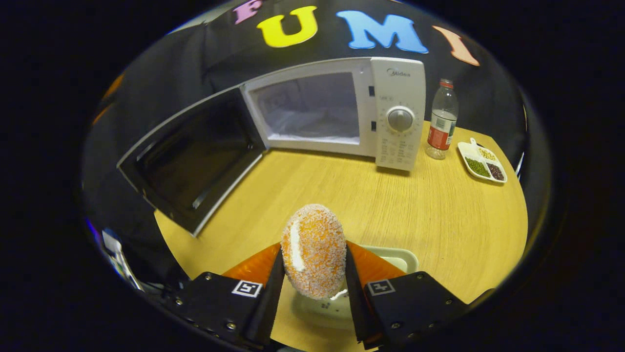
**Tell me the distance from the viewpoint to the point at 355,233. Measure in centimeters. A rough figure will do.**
From the lens, the point at 355,233 is about 22 cm away.

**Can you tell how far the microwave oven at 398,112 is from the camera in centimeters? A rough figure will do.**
Looking through the camera, the microwave oven at 398,112 is about 20 cm away.

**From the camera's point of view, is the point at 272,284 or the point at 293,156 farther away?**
When the point at 293,156 and the point at 272,284 are compared by camera distance, the farther is the point at 293,156.

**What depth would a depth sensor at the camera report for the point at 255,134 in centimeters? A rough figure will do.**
The scene depth at the point at 255,134 is 39 cm.

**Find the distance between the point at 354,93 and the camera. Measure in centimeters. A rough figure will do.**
The camera sees the point at 354,93 at a depth of 24 cm.

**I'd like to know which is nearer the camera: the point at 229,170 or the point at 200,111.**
Between the point at 229,170 and the point at 200,111, the one closer to the camera is the point at 200,111.

